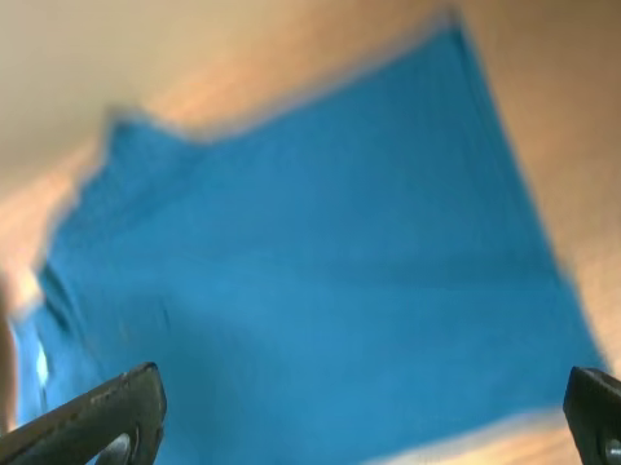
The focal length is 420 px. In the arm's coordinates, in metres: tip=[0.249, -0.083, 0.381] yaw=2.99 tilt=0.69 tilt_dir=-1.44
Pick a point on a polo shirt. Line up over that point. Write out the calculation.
Polo shirt: pixel (313, 258)
Where the gripper would land: (455, 339)
Error right in the picture ≈ -0.173 m
Error up in the picture ≈ 0.098 m
Picture right, in the arm's axes = (cos(yaw), sin(yaw)) = (cos(2.99), sin(2.99)) = (-0.989, 0.151)
Picture up, in the arm's axes = (-sin(yaw), cos(yaw)) = (-0.151, -0.989)
Move = error right × picture right + error up × picture up = -0.173 × (-0.989, 0.151) + 0.098 × (-0.151, -0.989) = (0.156, -0.123) m
Goal = tip + move = (0.249, -0.083) + (0.156, -0.123) = (0.405, -0.206) m
Length of the move = √(0.156² + (-0.123)²) = 0.199 m
Lined up already (within 0.02 m)? 0.199 ≥ 0.02, so no
